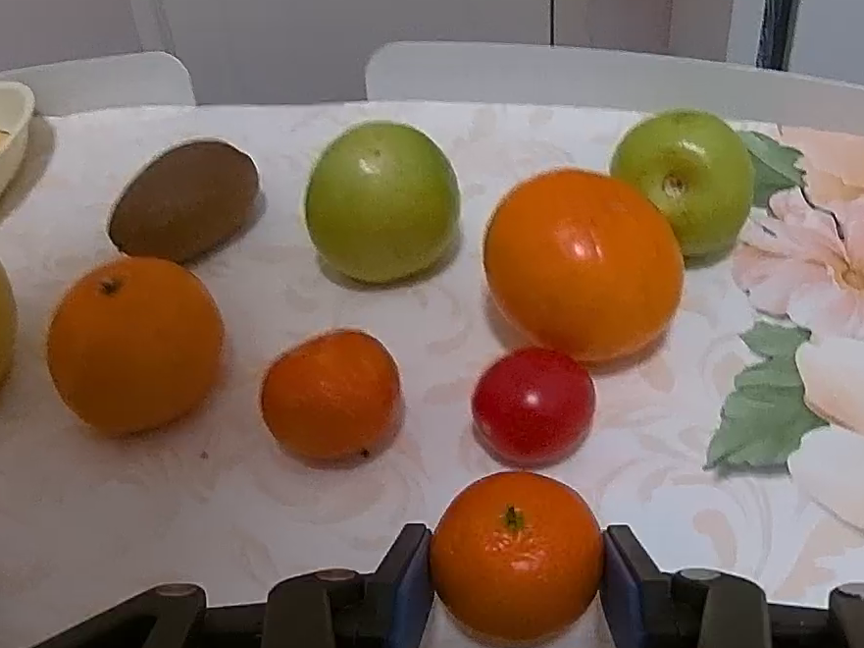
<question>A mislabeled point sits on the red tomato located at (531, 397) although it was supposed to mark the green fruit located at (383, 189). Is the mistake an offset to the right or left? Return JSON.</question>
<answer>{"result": "right"}</answer>
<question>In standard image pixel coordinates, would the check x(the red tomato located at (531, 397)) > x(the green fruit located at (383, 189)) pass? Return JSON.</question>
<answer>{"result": "yes"}</answer>
